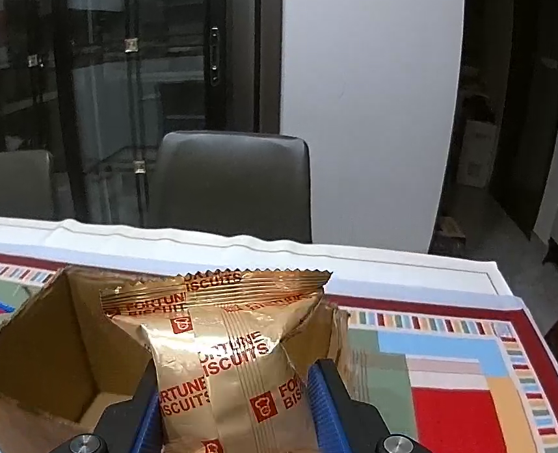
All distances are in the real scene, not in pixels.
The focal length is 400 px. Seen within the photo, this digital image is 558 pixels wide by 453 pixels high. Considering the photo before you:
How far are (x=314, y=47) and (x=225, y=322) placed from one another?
4.135 ft

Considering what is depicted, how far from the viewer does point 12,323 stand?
22.9cm

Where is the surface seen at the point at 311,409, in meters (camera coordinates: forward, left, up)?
(0.093, -0.009, -0.046)

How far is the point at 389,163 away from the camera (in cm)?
133.5

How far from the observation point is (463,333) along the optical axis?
1.561ft

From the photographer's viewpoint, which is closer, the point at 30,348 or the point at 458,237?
the point at 30,348

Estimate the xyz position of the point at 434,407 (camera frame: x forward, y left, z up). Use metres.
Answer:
(0.364, -0.165, -0.182)

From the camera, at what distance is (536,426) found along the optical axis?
32.9 cm

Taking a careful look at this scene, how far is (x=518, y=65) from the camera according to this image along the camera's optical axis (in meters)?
2.643

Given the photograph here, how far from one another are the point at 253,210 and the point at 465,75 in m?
3.195

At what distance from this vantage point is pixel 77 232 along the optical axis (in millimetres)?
670

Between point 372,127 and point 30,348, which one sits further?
point 372,127

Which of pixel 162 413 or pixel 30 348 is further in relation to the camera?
pixel 30 348

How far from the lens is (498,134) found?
3.015 meters

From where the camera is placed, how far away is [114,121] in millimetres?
1512

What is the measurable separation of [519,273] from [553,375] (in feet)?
6.294

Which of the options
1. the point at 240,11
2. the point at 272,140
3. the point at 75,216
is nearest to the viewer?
the point at 272,140

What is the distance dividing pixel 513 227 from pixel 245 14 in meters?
2.370

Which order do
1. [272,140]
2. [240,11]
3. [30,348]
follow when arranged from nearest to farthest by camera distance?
[30,348]
[272,140]
[240,11]

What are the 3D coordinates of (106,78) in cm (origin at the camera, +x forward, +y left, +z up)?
(142.9, 67.4, 61.0)

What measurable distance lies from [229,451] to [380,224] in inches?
55.34

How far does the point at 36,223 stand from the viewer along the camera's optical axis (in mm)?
704

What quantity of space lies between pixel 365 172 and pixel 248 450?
4.375 feet
